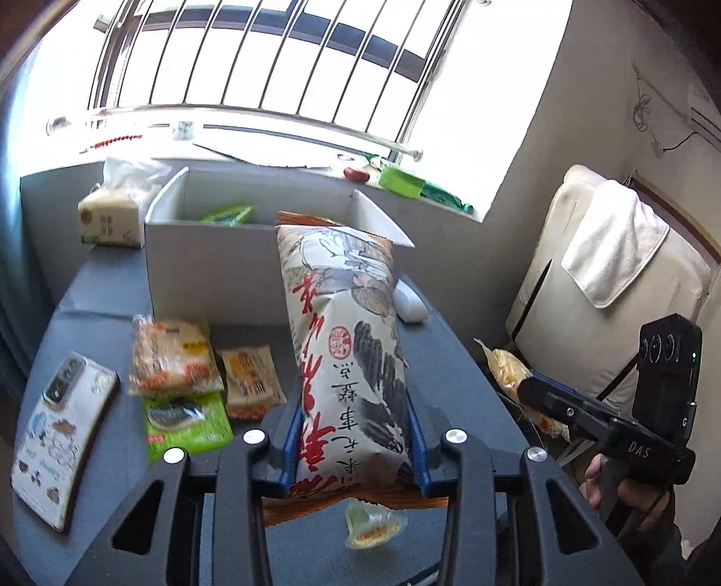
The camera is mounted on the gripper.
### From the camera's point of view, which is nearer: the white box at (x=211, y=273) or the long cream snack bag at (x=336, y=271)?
long cream snack bag

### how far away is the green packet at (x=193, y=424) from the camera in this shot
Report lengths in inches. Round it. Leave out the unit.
7

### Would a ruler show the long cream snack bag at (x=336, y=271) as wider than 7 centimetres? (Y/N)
N

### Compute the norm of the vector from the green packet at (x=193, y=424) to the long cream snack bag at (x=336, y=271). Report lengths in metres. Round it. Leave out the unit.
0.17

